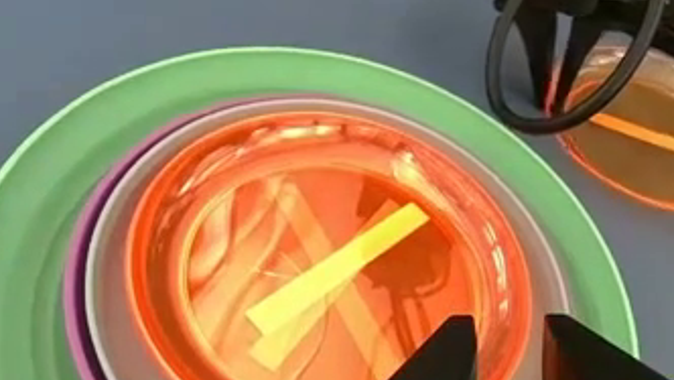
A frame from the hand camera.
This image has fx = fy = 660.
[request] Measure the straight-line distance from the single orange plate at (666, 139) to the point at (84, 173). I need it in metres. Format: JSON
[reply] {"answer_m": 0.353}
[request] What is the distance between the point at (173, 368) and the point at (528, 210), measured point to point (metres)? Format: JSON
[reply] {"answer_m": 0.170}
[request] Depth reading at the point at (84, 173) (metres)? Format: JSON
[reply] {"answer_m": 0.267}
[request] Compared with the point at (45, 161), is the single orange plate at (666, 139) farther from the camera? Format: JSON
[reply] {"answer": true}
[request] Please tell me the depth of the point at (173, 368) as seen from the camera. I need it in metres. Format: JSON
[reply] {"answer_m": 0.226}
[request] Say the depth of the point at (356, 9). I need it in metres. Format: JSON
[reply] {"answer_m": 0.427}
